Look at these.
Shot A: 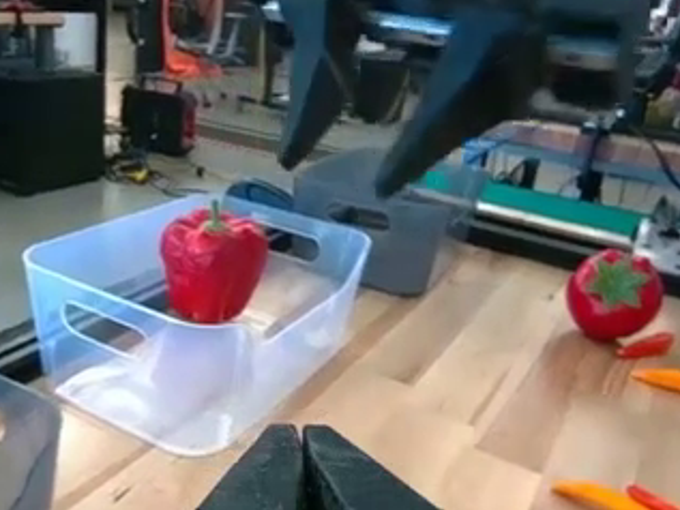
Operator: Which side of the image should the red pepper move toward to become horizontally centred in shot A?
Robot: right
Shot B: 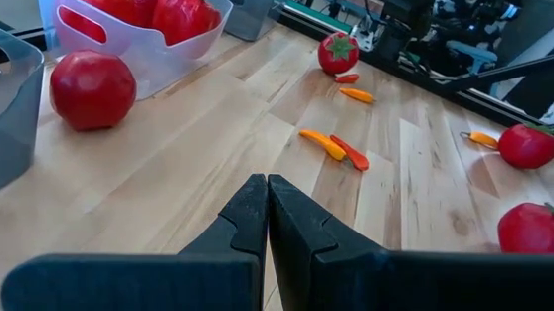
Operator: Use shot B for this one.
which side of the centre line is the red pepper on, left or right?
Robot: left
